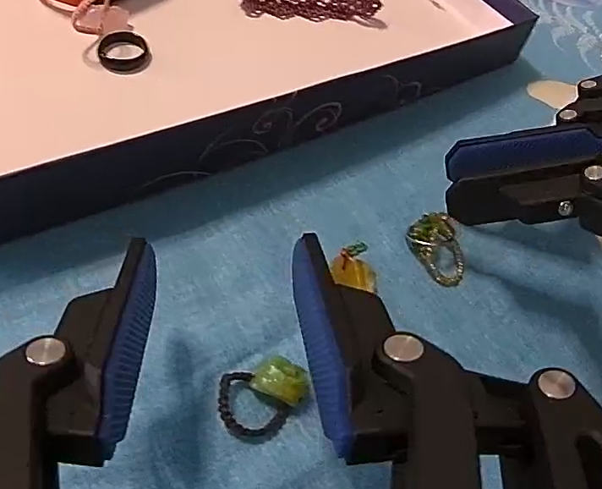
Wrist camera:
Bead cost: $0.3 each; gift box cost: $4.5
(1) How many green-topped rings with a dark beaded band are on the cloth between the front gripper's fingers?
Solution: There is one ring with a dark beaded band there.
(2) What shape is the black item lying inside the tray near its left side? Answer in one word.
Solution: Ring
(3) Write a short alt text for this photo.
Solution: Robot grippers reach over small pieces of jewelry on a blue cloth beside a shallow box.
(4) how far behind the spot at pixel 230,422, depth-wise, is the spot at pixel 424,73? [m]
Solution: 0.077 m
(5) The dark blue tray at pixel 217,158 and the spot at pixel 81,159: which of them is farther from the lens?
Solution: the dark blue tray at pixel 217,158
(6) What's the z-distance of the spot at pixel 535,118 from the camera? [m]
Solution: 0.248 m
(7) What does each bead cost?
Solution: Each bead costs $0.3.
